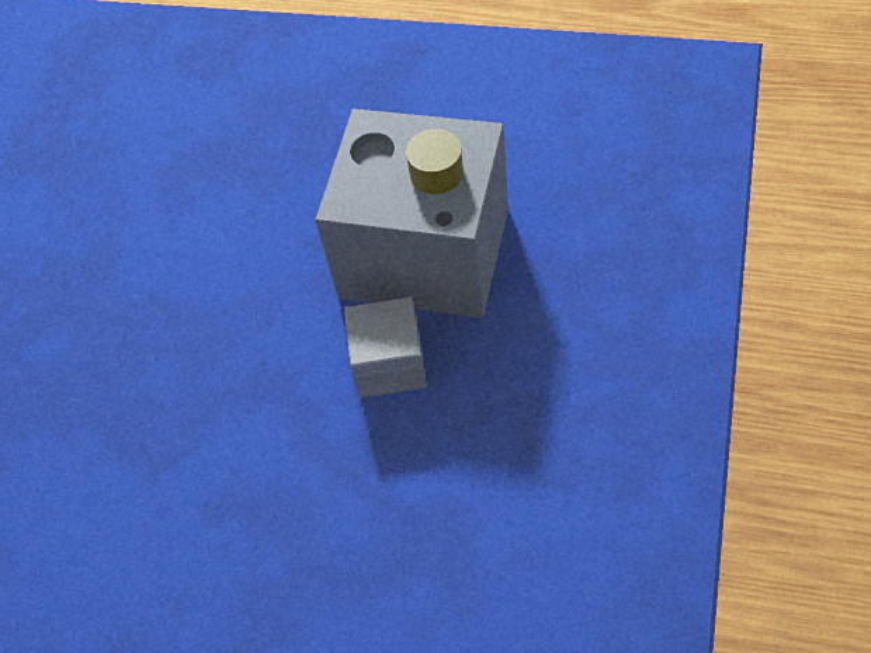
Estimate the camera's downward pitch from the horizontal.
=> 58°.
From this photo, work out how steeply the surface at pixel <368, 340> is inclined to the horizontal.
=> 0°.
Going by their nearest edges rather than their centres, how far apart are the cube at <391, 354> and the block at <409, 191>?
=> 1.2 cm.
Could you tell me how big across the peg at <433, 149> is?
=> 2.5 cm.
